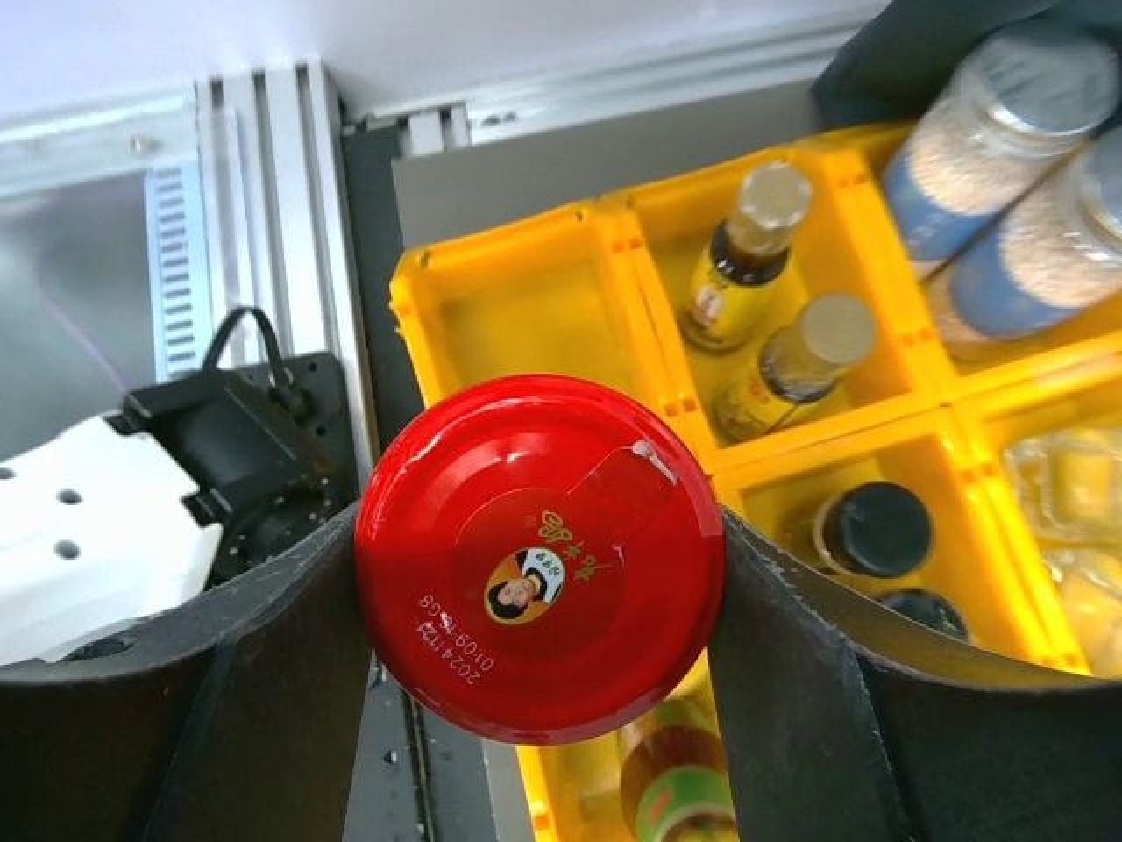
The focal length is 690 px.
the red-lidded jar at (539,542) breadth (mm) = 63
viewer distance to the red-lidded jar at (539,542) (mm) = 114
